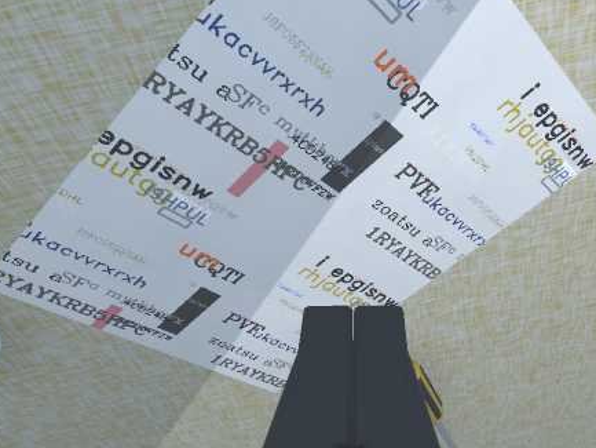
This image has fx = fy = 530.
Horizontal and vertical move so the jaws point at the screwdriver @ 434,405?
[A] 6.0 cm to the right, 27.1 cm up [B] 6.0 cm to the left, 27.1 cm up [C] 6.0 cm to the right, 27.1 cm down [D] 6.0 cm to the left, 27.1 cm down
[C]

Depth estimate for the screwdriver @ 434,405, please.
[A] 42.6 cm [B] 29.1 cm
[A]

Quick one: fingertip distance to the sheet of paper @ 310,145?
[A] 17.8 cm [B] 38.3 cm [C] 26.1 cm
[A]

For a straight-on approach to the point at 220,17, what lateral and vertical repositioning does the gripper need first?
[A] 5.6 cm to the left, 3.1 cm up [B] 5.6 cm to the left, 3.1 cm down [C] 5.6 cm to the right, 3.1 cm up [D] 5.6 cm to the right, 3.1 cm down
[A]

